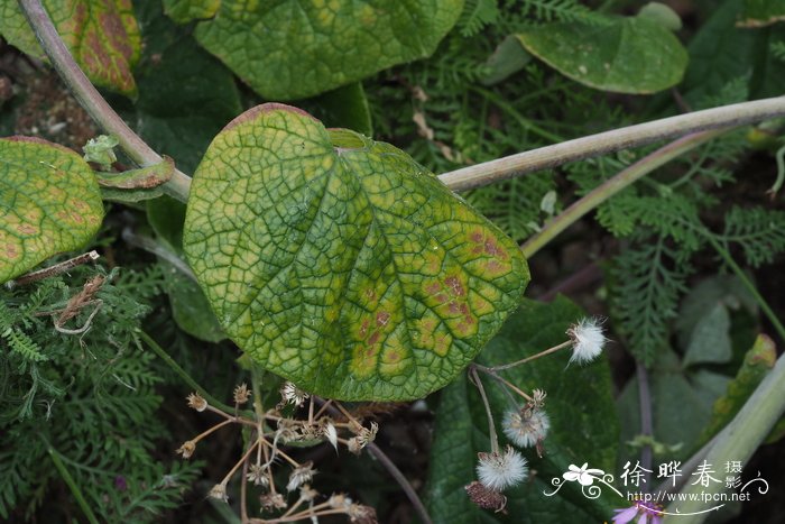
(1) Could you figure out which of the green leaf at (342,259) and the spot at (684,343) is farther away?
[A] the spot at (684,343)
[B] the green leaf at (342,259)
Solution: A
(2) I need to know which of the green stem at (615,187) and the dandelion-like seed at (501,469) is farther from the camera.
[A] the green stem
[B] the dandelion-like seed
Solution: A
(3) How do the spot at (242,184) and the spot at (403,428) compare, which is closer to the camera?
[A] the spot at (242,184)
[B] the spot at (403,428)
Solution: A
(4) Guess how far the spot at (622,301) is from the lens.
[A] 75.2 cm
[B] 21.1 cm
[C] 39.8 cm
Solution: C
